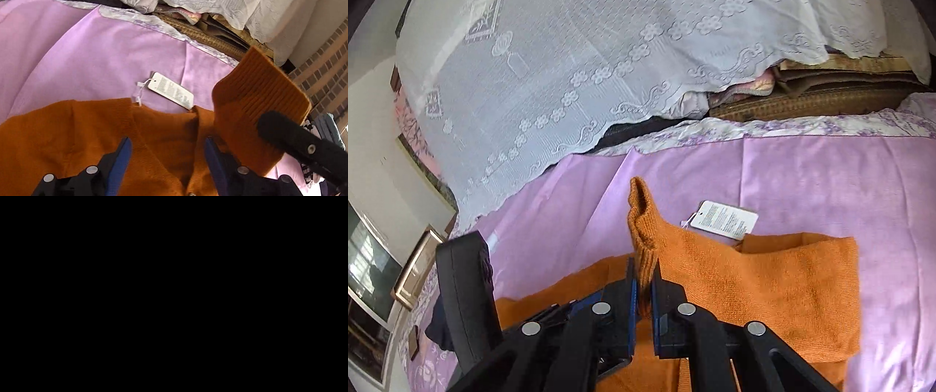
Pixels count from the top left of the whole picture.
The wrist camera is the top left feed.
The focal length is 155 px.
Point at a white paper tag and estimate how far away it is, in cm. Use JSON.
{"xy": [171, 90], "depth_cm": 27.5}
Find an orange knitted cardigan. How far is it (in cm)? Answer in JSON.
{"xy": [159, 188], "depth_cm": 14.6}
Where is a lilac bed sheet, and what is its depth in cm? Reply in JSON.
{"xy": [93, 57], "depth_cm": 23.5}
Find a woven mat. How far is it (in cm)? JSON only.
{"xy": [206, 34], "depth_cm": 49.4}
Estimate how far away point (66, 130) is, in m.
0.141
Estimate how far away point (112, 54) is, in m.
0.256
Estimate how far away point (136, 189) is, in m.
0.137
